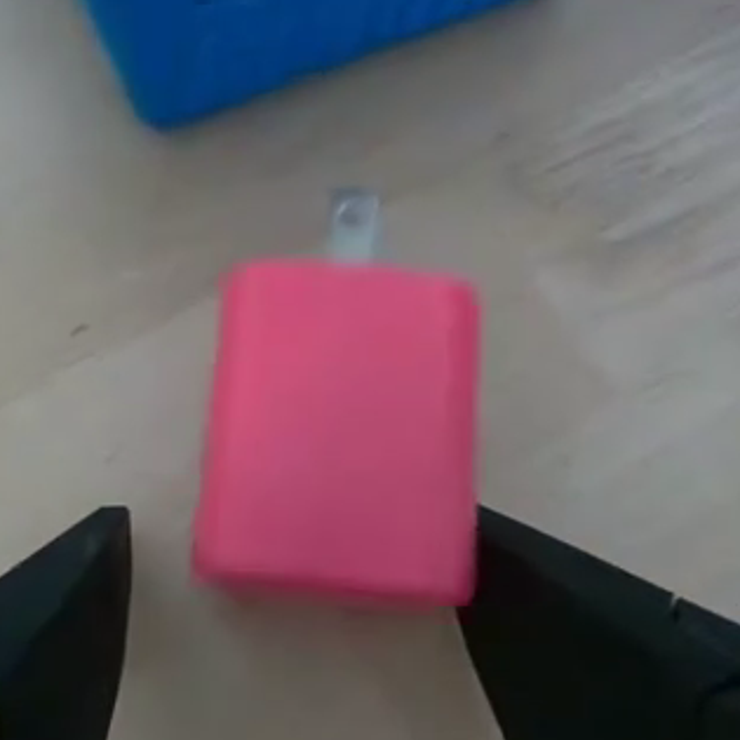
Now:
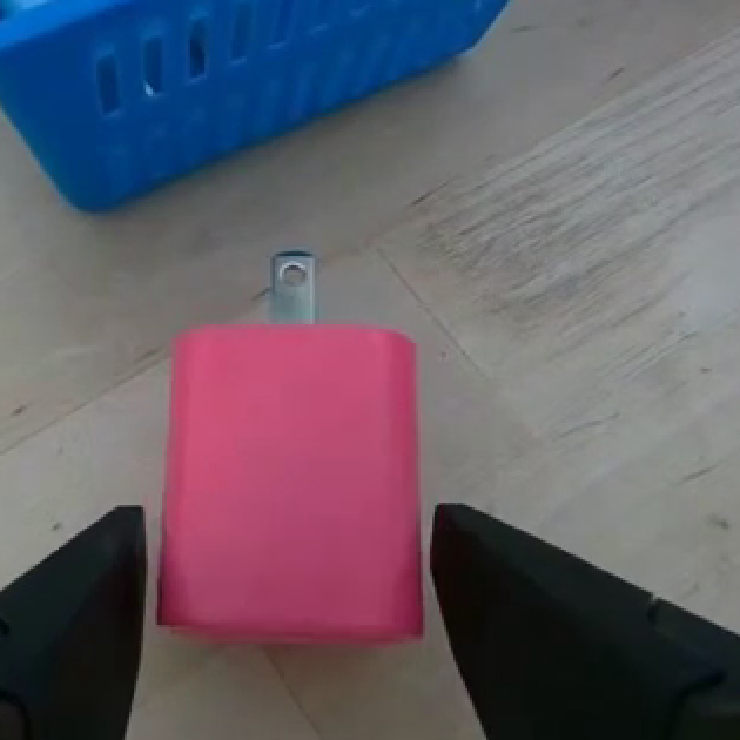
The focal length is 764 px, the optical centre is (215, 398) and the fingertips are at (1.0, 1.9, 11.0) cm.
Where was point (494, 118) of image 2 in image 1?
[586, 51]
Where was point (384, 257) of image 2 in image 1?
[466, 191]
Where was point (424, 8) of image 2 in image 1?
out of view
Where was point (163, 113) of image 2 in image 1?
[247, 22]
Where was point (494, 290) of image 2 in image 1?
[581, 231]
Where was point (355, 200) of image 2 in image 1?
[438, 131]
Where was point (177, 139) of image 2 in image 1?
[256, 54]
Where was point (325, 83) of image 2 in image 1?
[411, 4]
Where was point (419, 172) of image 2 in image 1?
[506, 104]
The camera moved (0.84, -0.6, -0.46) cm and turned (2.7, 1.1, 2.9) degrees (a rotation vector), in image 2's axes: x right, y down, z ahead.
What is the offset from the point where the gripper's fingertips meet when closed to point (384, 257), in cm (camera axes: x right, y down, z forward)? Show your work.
In image 1: (466, 191)
Lens distortion: small
Corrected for the turn = (466, 191) rotated by (-2.7, -1.1, -2.9) degrees = (437, 218)
Disparity in x = 437 - 384 = 53 px
Pixels from centre = 437 - 215 = 222 px
Depth = (focal length * move right - pixels from centre * move ahead) / disparity = (764 * 0.84 - 222 * (-0.46)) / 53 = (641.76 - (-102.12)) / 53 = 743.88 / 53 = 14.0 cm
Right of the camera = (x - centre x) * depth / focal length = (384 - 215) * 14.0 / 764 = 3.1 cm
Down from the camera = (y - centre y) * depth / focal length = (257 - 398) * 14.0 / 764 = -2.6 cm
Offset = (right, down, depth) - fingertips = (3.1, -2.6, 14.0) - (1.0, 1.9, 11.0) = (2.1, -4.5, 3.0) cm
Would the fingertips close on that exact spot? no
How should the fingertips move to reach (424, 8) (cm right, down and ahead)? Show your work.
In image 1: out of view, so can't triangulate
Estimated depth ~ 12.9 cm
Right of the camera = (x - centre x) * depth / focal length = (424 - 215) * 12.9 / 764 = 3.5 cm
Down from the camera = (y - centre y) * depth / focal length = (8 - 398) * 12.9 / 764 = -6.6 cm
Offset = (right, down, depth) - fingertips = (3.5, -6.6, 12.9) - (1.0, 1.9, 11.0) = (2.5, -8.5, 1.9) cm
Would the fingertips close on that exact spot? no
